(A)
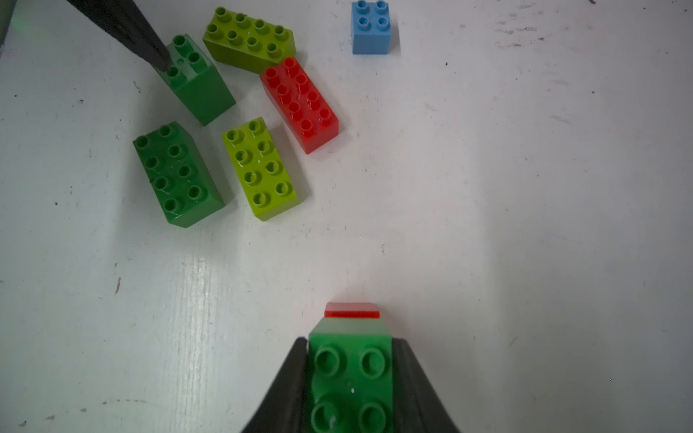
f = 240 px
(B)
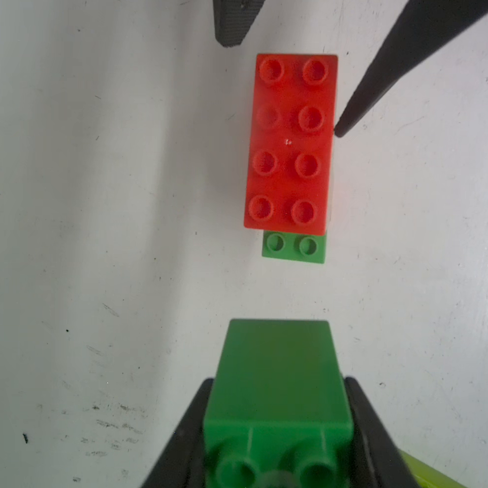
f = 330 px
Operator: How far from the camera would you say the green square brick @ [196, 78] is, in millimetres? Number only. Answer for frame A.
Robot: 163
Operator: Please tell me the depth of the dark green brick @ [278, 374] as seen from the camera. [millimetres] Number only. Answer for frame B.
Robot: 80
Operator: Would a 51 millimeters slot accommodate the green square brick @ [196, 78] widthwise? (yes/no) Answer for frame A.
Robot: Yes
